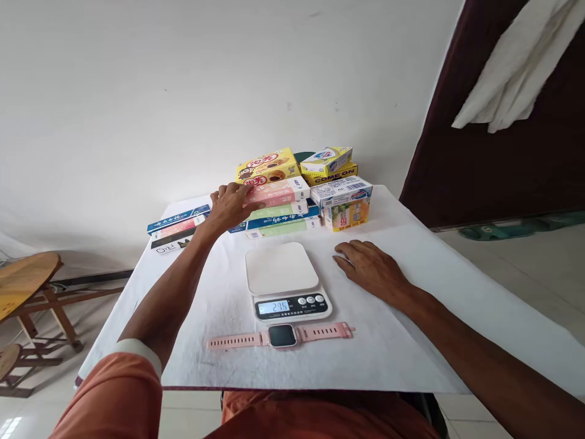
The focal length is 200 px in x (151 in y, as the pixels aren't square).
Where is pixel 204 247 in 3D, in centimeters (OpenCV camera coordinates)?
(-14.1, 6.1, 29.7)

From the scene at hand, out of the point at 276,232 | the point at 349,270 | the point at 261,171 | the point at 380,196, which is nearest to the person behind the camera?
the point at 349,270

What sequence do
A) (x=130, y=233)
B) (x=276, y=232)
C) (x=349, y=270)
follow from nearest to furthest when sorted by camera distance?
(x=349, y=270), (x=276, y=232), (x=130, y=233)

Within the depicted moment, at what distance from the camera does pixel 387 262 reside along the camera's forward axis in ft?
1.239

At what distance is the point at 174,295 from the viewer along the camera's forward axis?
25.0 cm

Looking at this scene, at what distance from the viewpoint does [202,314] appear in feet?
1.178

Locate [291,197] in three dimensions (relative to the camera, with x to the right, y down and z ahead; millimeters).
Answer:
(-5, -62, 425)

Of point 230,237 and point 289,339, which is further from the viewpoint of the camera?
point 230,237

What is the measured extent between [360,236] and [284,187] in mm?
224

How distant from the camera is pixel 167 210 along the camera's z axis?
2.293 ft

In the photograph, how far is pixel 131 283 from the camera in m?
0.438

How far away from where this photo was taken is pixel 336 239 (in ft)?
1.612

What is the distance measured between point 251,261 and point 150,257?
0.323m

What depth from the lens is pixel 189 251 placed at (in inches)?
11.20

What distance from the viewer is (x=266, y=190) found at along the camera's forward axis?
0.421 m

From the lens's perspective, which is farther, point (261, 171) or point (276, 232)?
point (276, 232)

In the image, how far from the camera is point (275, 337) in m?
0.316

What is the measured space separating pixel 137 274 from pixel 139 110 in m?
0.709

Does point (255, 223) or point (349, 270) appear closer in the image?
point (349, 270)

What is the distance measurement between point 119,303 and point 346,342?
495 mm

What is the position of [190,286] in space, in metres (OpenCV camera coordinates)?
(-0.154, 0.138, 0.275)

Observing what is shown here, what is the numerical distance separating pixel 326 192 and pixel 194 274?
1.025 ft

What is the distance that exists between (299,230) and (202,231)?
266mm
